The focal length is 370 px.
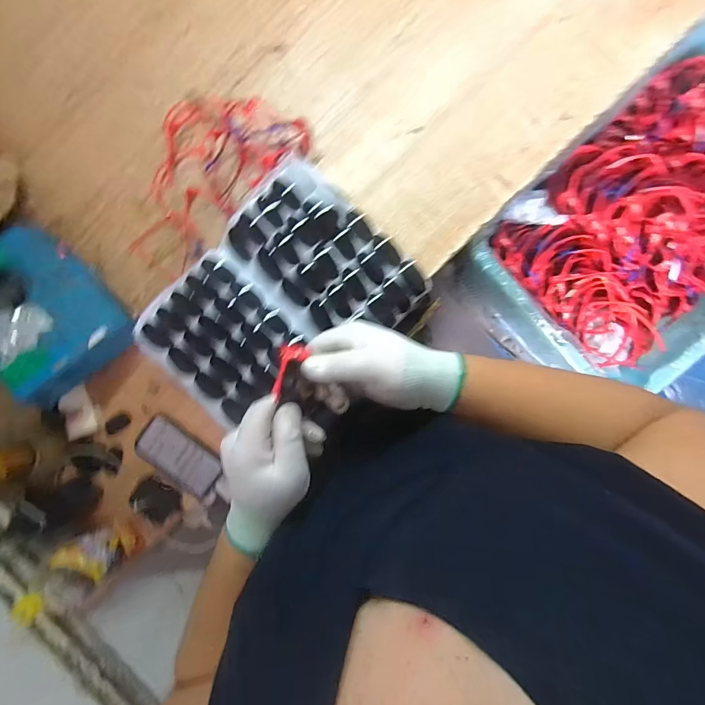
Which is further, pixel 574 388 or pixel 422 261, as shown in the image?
pixel 422 261

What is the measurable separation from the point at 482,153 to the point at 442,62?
0.174m

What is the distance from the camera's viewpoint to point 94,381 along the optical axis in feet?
2.159

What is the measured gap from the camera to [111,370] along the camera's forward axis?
664 millimetres

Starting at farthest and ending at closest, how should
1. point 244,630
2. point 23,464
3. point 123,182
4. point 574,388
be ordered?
point 123,182 > point 23,464 > point 574,388 > point 244,630

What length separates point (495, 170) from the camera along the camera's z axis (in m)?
0.663

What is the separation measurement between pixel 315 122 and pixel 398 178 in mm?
179

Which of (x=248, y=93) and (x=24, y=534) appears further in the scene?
(x=248, y=93)

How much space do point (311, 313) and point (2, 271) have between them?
1.616 ft

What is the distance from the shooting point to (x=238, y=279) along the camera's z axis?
580mm

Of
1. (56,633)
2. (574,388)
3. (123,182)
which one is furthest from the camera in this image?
(123,182)

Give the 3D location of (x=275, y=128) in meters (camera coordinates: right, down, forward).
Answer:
(-0.124, -0.359, 0.594)

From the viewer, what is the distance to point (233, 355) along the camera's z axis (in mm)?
580

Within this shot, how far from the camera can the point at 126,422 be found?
2.282ft

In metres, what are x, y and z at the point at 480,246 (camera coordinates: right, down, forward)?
(0.236, -0.195, 0.682)

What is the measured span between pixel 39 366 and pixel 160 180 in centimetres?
37.2

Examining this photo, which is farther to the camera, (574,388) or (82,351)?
(82,351)

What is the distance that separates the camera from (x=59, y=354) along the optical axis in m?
0.558

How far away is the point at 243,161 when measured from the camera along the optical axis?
657 mm

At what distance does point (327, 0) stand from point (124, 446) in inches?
34.82

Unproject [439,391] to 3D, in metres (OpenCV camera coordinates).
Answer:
(0.078, 0.035, 0.332)

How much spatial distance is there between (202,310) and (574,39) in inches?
31.41

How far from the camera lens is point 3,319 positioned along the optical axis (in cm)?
56.0
